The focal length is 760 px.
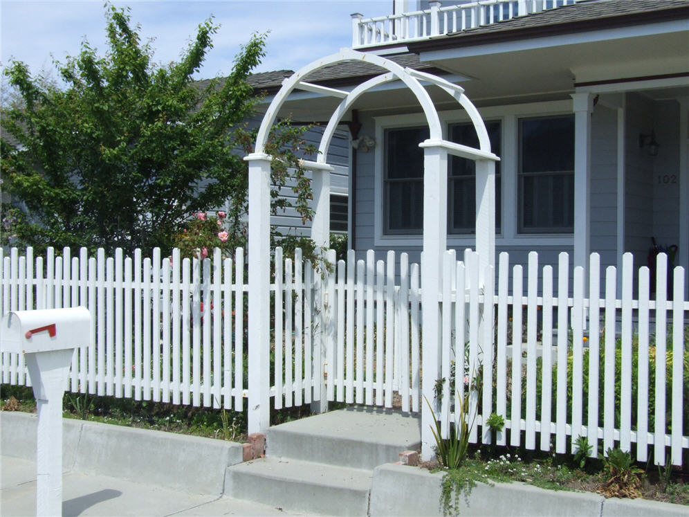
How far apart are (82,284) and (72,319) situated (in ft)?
7.35

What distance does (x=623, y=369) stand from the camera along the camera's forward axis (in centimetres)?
449

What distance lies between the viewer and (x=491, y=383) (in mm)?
4984

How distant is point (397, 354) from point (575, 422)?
162 cm

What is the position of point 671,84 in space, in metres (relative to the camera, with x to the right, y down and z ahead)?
(3.47, -1.84, 8.10)

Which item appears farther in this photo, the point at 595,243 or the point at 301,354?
the point at 595,243

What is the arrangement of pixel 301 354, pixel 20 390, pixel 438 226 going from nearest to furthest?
pixel 438 226, pixel 301 354, pixel 20 390

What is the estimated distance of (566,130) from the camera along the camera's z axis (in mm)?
9836

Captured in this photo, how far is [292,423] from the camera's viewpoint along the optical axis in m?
5.89

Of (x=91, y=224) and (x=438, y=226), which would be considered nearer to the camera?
(x=438, y=226)

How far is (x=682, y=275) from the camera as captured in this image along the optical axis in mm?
4324

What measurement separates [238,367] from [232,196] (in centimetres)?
290

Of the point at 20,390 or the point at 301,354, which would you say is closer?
the point at 301,354

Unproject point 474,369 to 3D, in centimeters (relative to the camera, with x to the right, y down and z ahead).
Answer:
(87, 74, 508)

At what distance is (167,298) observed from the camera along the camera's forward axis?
6250 millimetres

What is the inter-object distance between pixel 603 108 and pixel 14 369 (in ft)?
24.1

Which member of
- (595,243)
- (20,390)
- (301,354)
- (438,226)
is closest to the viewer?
(438,226)

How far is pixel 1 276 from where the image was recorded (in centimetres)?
746

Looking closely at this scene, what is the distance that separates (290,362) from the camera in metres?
6.11

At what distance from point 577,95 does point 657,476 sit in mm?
5025

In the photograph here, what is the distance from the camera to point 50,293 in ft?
22.9

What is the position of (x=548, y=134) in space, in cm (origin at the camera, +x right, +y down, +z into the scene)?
(266, -161, 993)

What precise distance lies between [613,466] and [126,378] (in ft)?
13.1
